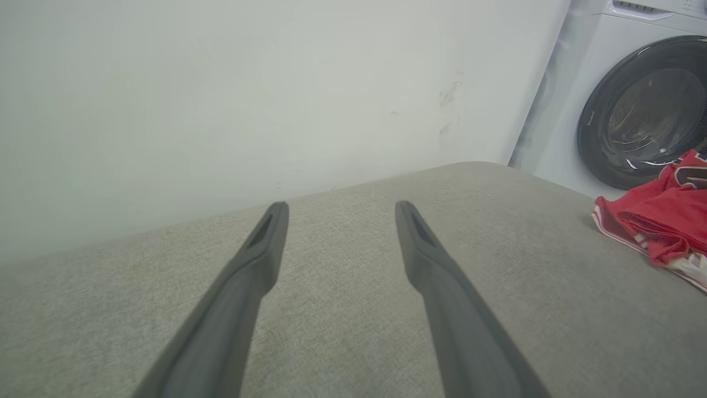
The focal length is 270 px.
<question>I need to know: is the spot at pixel (245, 199) over 1.2 metres from the camera?
1) No 2) Yes</question>
<answer>1</answer>
<question>depth of the spot at pixel (183, 43)
1) 1.644 metres 2) 0.342 metres 3) 3.605 metres 4) 0.750 metres</question>
<answer>2</answer>
<question>How far does the spot at pixel (306, 304) lie from the point of view of this shot?
1) 0.271 metres 2) 0.193 metres</question>
<answer>2</answer>
